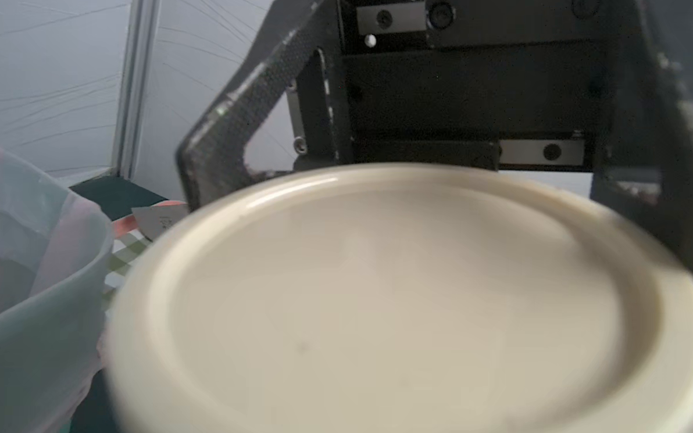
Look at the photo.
Of the spot at pixel (59, 84) and the spot at pixel (464, 109), nearest the camera position is the spot at pixel (464, 109).
Measured from the camera, the closer of the spot at pixel (10, 165) and the spot at pixel (374, 61) is the spot at pixel (374, 61).
From the camera's viewpoint, the closer of the spot at pixel (63, 205) and the spot at pixel (421, 94) is the spot at pixel (421, 94).
Measured from the camera, the spot at pixel (574, 125) is 110 millimeters away.
